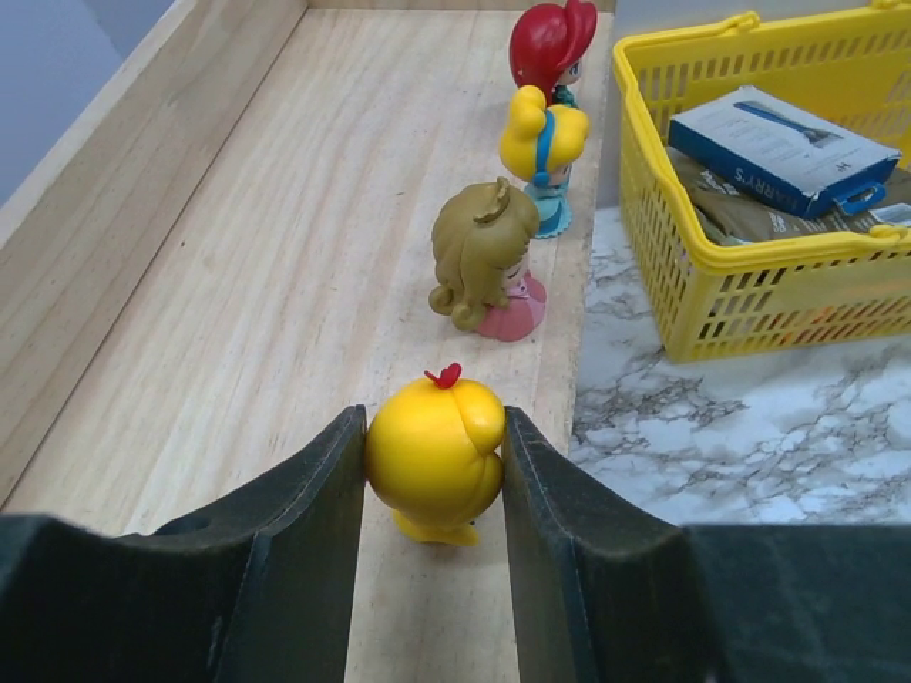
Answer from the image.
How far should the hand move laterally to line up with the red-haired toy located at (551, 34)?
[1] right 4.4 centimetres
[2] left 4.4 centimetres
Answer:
1
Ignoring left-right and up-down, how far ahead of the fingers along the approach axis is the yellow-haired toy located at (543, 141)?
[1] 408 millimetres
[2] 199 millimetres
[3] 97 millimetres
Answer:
3
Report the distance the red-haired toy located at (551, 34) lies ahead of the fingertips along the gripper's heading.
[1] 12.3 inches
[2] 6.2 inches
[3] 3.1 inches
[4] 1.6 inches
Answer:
2
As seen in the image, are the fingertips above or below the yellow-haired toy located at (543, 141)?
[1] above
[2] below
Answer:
2
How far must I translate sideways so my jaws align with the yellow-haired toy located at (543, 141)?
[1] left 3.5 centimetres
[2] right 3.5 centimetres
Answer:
2
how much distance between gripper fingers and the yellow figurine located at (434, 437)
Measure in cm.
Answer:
2.1 centimetres.
